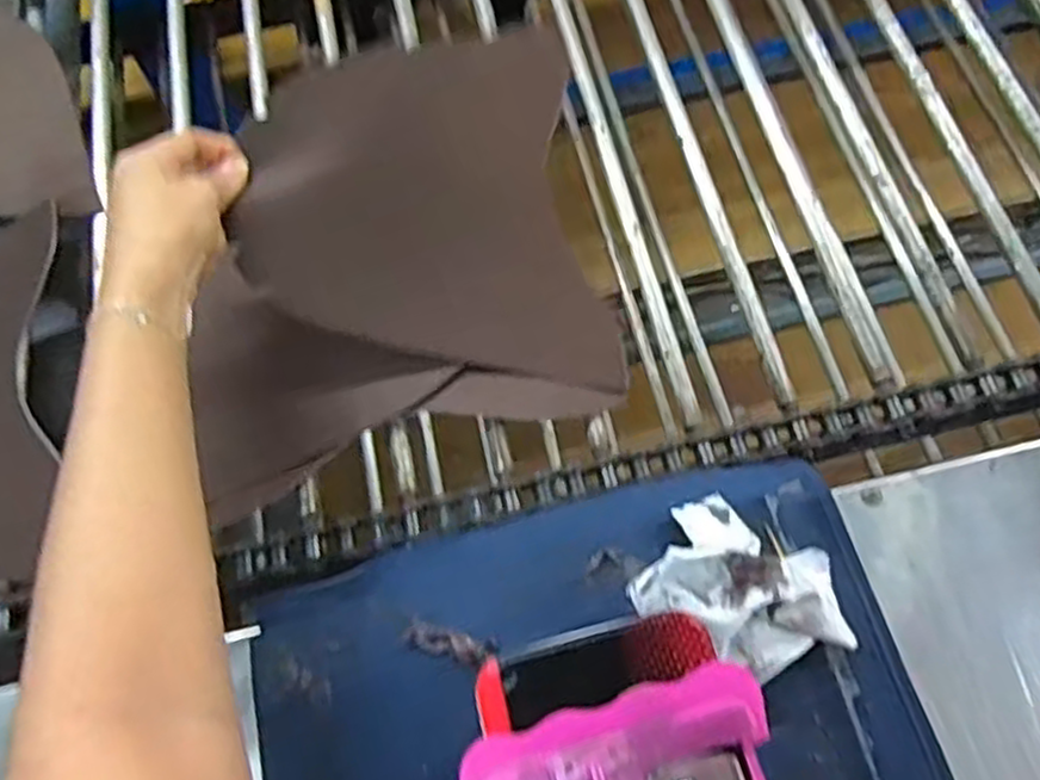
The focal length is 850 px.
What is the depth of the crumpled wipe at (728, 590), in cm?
41.4
